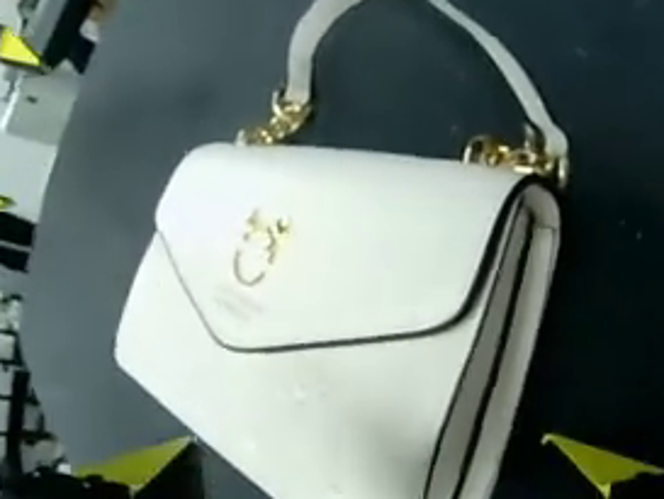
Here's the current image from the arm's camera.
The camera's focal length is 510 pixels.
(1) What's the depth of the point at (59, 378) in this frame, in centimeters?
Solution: 49.4 centimeters, roughly.
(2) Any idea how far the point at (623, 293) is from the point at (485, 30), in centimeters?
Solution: That's roughly 13.4 centimeters.
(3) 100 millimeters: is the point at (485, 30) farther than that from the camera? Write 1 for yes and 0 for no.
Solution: 1
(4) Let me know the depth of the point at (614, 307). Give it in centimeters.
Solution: That's 15.6 centimeters.
